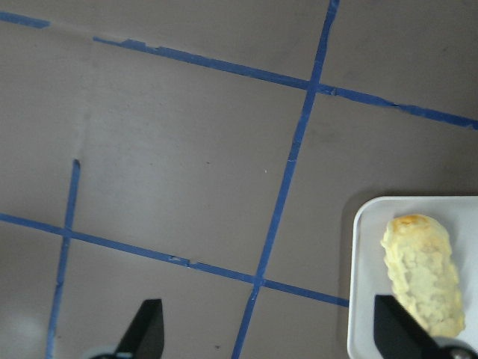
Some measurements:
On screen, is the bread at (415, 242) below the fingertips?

No.

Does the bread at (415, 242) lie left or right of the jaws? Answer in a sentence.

Pretty sure it's right.

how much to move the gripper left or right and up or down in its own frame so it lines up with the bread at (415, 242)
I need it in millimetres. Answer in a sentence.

Shift 169 mm to the right and 30 mm down.

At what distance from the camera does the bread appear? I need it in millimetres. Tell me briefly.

Depth: 359 mm.

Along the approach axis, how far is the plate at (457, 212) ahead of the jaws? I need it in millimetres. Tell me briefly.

229 mm from the fingertips.

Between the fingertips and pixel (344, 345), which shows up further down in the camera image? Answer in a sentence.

Pixel (344, 345) is further down in the camera image.

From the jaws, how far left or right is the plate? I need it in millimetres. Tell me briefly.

230 mm to the right, approximately.

